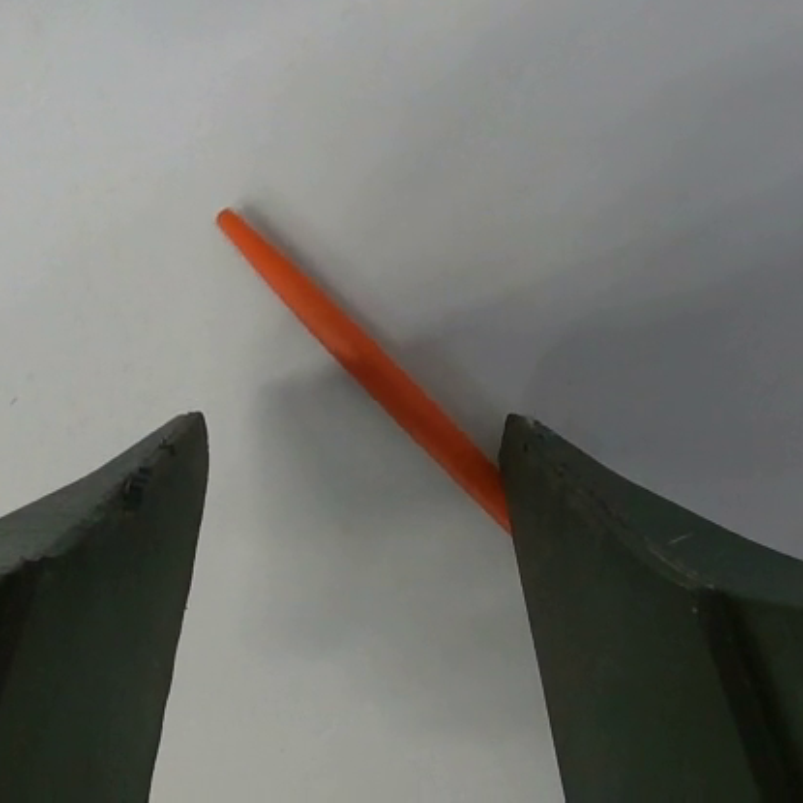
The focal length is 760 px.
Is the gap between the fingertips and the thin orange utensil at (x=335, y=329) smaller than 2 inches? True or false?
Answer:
true
